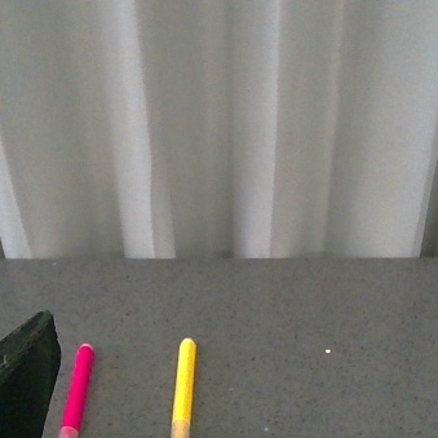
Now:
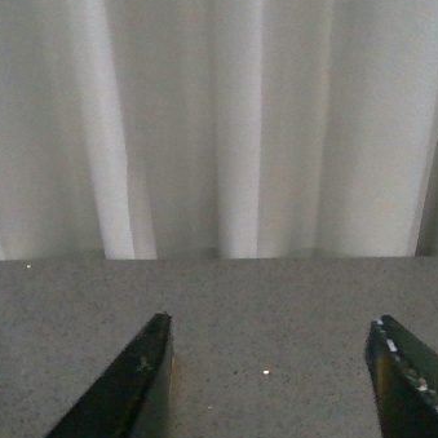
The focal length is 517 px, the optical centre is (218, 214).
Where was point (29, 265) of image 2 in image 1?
[54, 263]
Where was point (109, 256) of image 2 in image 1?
[129, 254]
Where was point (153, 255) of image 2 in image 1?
[171, 253]
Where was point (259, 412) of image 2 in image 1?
[276, 394]
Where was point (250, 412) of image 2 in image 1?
[268, 394]
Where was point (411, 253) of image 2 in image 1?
[416, 254]
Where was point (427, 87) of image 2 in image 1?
[430, 97]
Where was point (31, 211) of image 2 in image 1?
[58, 211]
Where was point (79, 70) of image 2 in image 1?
[109, 79]
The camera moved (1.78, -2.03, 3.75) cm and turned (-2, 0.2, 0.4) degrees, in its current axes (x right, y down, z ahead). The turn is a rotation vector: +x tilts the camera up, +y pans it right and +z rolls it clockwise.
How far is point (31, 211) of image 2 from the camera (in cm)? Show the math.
Same point in image 1: (58, 211)
Lens distortion: small
Without the rotation = (58, 211) rotated by (2, -0.2, -0.4) degrees = (56, 194)
Disparity in x = 56 − 31 = 25 px
Pixels from centre = 56 − 218 = -162 px
Depth = (focal length × move right − pixels from centre × move ahead) ÷ disparity = (517 × 1.78 − (-162) × 3.75) ÷ 25 = (920.26 − (-607.5)) ÷ 25 = 1527.76 ÷ 25 = 61.1 cm
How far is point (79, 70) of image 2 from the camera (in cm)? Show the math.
Same point in image 1: (109, 79)
Lens distortion: small
Without the rotation = (109, 79) rotated by (2, -0.2, -0.4) degrees = (105, 60)
Disparity in x = 105 − 79 = 26 px
Pixels from centre = 105 − 218 = -113 px
Depth = (focal length × move right − pixels from centre × move ahead) ÷ disparity = (517 × 1.78 − (-113) × 3.75) ÷ 26 = (920.26 − (-423.75)) ÷ 26 = 1344.01 ÷ 26 = 51.7 cm
